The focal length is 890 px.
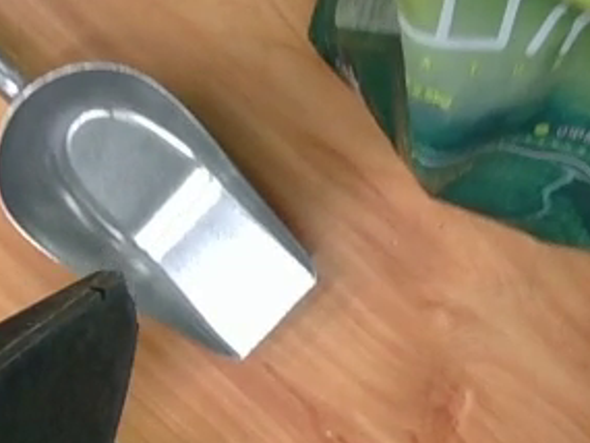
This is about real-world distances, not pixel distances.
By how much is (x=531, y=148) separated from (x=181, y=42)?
0.171 m

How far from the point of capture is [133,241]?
389mm

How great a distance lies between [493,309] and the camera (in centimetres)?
42.0

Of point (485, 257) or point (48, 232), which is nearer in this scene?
point (48, 232)

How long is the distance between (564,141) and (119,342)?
191mm

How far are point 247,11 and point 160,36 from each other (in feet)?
0.128

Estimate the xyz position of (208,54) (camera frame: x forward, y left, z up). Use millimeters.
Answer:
(392, 37, 73)

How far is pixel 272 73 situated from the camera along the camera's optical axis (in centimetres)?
39.5

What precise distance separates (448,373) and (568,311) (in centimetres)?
6.6

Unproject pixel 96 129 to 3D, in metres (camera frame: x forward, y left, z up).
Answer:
(0.387, 0.083, 0.040)

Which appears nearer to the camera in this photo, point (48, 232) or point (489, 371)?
point (48, 232)

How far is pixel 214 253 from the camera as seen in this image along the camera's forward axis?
0.385m

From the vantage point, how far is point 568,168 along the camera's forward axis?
11.76 inches

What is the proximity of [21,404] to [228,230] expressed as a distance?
0.276 meters

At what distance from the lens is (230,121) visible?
398mm

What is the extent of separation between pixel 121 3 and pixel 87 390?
0.939 feet

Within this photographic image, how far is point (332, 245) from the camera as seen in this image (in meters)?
0.411

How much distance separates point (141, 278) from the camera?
0.388 m

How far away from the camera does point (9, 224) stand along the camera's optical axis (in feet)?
1.321

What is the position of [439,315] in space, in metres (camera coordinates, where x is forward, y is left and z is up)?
(0.419, -0.070, -0.044)
